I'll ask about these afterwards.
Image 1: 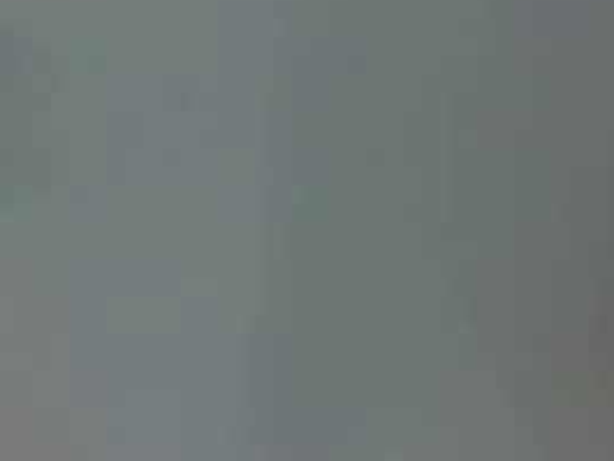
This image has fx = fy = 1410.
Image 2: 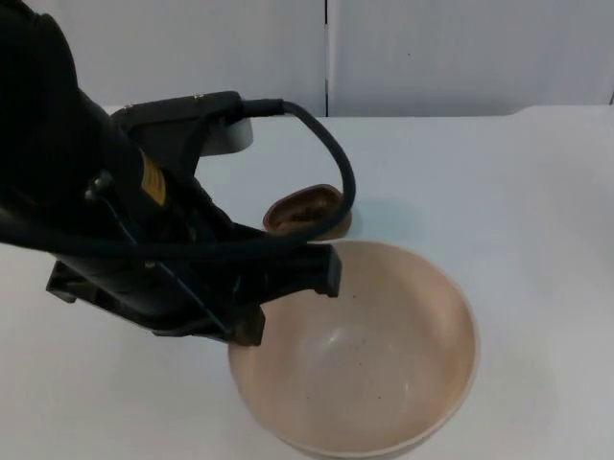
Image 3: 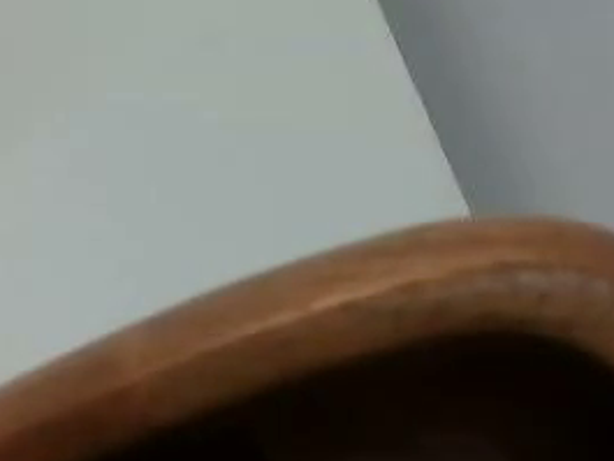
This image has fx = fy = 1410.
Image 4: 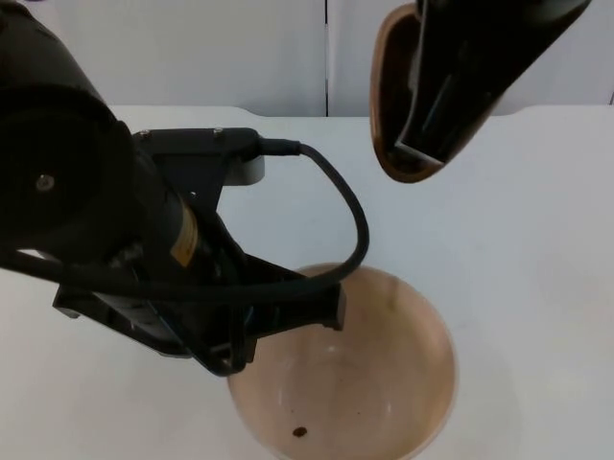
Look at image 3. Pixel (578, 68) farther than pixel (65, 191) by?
About 0.148 metres further away.
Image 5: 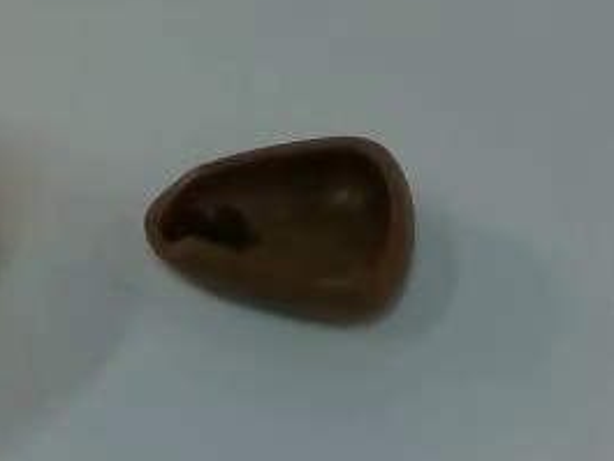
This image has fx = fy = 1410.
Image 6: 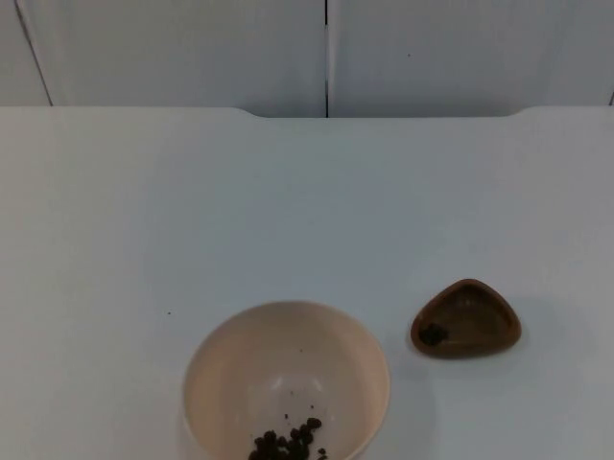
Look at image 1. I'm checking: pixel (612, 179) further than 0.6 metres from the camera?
No
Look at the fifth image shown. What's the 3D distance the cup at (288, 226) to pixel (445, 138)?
Straight line: 0.081 metres.
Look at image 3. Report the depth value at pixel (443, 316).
The depth is 0.102 metres.
